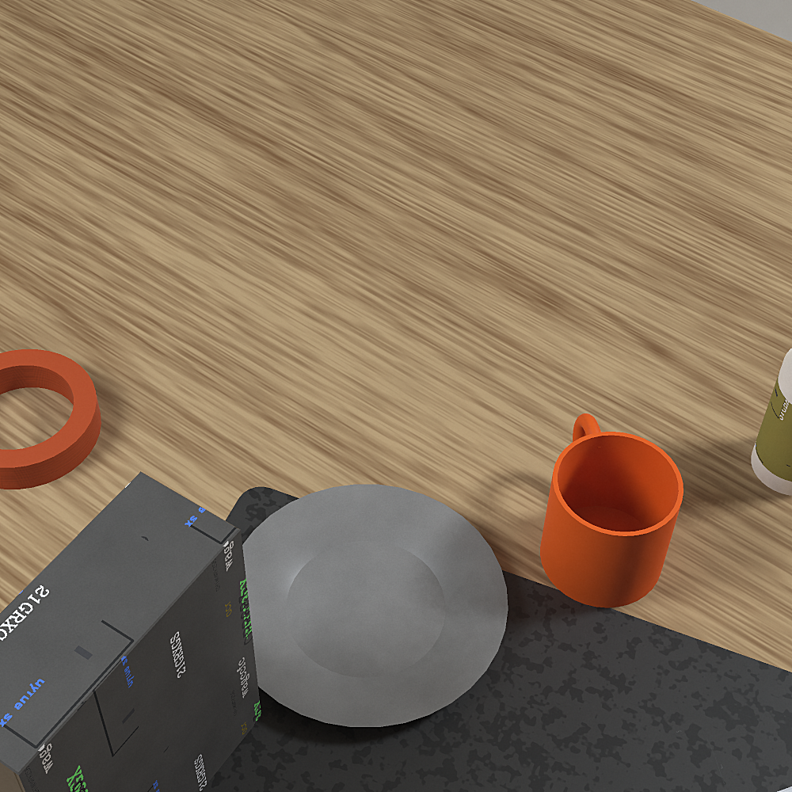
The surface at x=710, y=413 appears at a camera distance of 101.3 cm.
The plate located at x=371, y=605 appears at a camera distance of 89.8 cm.
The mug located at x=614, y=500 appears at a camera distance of 94.5 cm.
